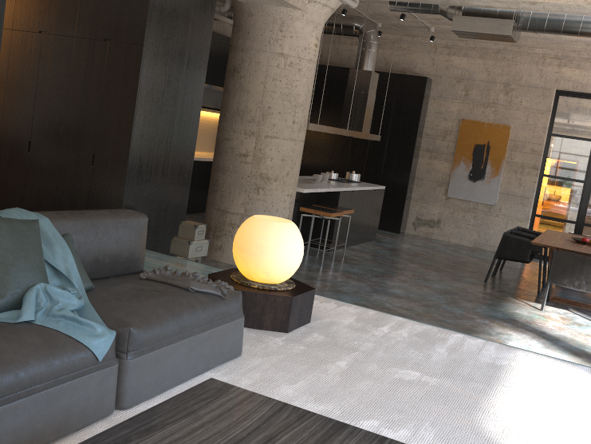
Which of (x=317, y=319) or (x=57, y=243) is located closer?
(x=57, y=243)

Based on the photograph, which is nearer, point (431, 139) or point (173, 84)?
point (173, 84)

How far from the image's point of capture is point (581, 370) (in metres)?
4.60

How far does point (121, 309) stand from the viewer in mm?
3009

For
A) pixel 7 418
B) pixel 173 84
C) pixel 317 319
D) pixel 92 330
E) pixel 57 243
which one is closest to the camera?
pixel 7 418

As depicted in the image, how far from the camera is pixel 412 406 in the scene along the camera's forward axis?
349cm

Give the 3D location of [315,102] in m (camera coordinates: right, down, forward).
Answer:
(0.40, -2.41, 14.21)

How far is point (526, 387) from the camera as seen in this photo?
4.07 meters

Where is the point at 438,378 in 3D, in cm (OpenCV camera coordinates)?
(79, 87, 396)

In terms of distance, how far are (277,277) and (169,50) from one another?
261cm

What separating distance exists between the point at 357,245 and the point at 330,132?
2207 mm

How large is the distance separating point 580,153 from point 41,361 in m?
12.2

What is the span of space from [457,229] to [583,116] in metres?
3.03

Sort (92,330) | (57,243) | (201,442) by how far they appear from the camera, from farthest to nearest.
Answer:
(57,243) → (92,330) → (201,442)

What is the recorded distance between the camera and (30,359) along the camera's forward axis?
2.41 metres

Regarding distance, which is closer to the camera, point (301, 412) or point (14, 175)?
point (301, 412)

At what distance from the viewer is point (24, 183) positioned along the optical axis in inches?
249

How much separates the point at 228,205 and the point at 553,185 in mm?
7310

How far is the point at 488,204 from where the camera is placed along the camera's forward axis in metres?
13.3

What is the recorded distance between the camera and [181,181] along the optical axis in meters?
6.64

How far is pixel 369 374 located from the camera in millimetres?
3838

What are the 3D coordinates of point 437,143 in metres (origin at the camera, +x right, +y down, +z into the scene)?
(2.74, -1.52, 13.66)

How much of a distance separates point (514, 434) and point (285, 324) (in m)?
1.52
